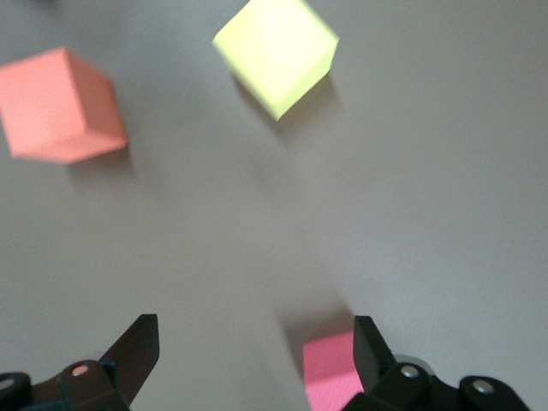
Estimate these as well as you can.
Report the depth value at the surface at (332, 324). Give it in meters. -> Somewhere near 0.303 m.
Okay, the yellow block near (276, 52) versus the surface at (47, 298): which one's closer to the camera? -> The yellow block near (276, 52) is nearer the lens.
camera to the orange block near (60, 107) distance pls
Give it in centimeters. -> 23.7 cm or so.
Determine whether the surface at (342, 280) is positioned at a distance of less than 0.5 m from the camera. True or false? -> True.
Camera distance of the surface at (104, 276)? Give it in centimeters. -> Its depth is about 31.1 cm.
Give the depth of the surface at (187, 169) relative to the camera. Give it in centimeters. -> About 29.8 cm from the camera.
